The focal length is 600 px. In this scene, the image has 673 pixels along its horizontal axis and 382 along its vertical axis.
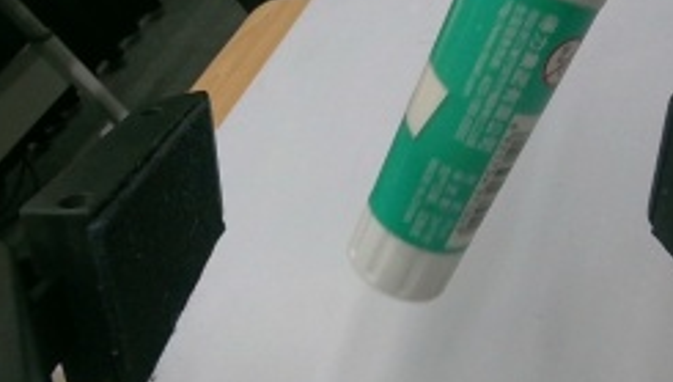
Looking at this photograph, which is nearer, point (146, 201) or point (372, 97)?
point (146, 201)

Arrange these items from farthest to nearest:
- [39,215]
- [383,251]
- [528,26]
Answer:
[383,251] → [528,26] → [39,215]

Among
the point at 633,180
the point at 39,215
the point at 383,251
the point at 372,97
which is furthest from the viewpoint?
the point at 372,97

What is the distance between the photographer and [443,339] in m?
0.253

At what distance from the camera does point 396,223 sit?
0.407ft

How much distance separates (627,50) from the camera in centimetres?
30.5

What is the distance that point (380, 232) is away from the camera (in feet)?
0.418

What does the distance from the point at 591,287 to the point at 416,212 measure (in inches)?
5.84

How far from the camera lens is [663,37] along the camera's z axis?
29.9 cm

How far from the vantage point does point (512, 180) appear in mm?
287

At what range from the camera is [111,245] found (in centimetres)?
7.4

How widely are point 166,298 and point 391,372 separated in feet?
0.601

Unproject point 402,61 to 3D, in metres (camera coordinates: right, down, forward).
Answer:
(0.045, -0.086, 0.391)

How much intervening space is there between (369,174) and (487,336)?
0.407 feet

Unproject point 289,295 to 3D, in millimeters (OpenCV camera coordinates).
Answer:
(-22, 52, 309)

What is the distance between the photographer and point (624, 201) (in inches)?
9.90

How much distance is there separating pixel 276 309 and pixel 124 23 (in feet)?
7.250

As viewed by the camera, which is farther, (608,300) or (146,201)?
(608,300)

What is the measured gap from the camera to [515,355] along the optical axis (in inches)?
9.20

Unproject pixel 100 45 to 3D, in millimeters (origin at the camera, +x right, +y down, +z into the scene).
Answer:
(-839, -525, 2194)

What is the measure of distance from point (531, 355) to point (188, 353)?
0.570 feet

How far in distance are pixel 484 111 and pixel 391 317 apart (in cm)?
18.0
